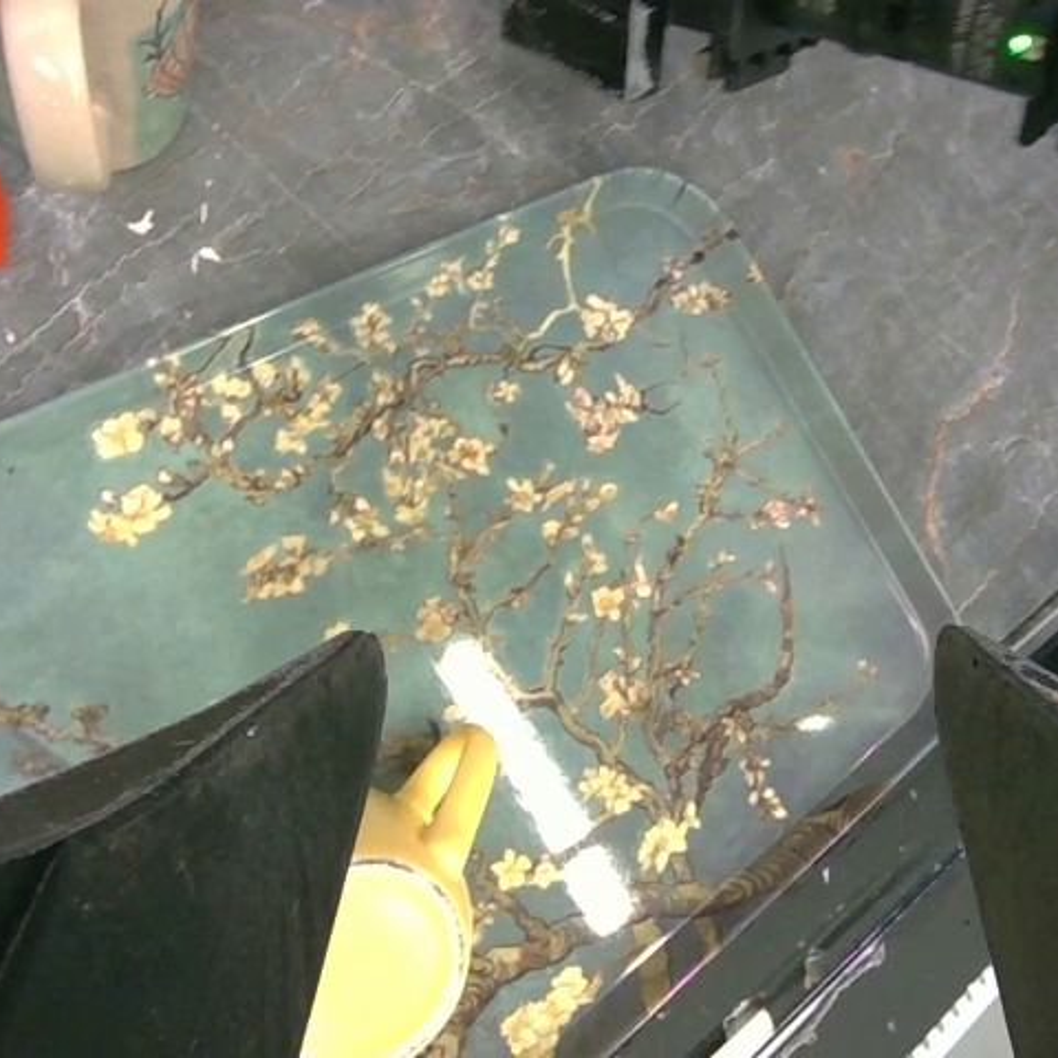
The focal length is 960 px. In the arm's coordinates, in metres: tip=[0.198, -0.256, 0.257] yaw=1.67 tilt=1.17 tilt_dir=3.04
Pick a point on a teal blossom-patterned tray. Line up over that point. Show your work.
Teal blossom-patterned tray: at (505, 461)
Where the gripper would land: (397, 719)
Gap right in the image ≈ 0.039 m
Gap up in the image ≈ 0.106 m
Image right, in the arm's axes = (cos(yaw), sin(yaw)) = (cos(1.67), sin(1.67)) = (-0.099, 0.995)
Image up, in the arm's axes = (-sin(yaw), cos(yaw)) = (-0.995, -0.099)
Move = gap right · image right + gap up · image up = 0.039 · (-0.099, 0.995) + 0.106 · (-0.995, -0.099) = (-0.109, 0.028) m
Goal = tip + move = (0.198, -0.256) + (-0.109, 0.028) = (0.089, -0.228) m
Distance to move = √((-0.109)² + 0.028²) = 0.113 m
Lined up before moving (within 0.02 m)? 0.113 ≥ 0.02, so no
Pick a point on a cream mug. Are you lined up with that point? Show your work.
Cream mug: at (71, 67)
Where the gripper would land: (397, 719)
Gap right in the image ≈ -0.112 m
Gap up in the image ≈ 0.160 m
Image right, in the arm's axes = (cos(yaw), sin(yaw)) = (cos(1.67), sin(1.67)) = (-0.099, 0.995)
Image up, in the arm's axes = (-sin(yaw), cos(yaw)) = (-0.995, -0.099)
Move = gap right · image right + gap up · image up = -0.112 · (-0.099, 0.995) + 0.160 · (-0.995, -0.099) = (-0.148, -0.127) m
Goal = tip + move = (0.198, -0.256) + (-0.148, -0.127) = (0.050, -0.383) m
Distance to move = √((-0.148)² + (-0.127)²) = 0.195 m
Lined up (within 0.02 m)? 0.195 ≥ 0.02, so no
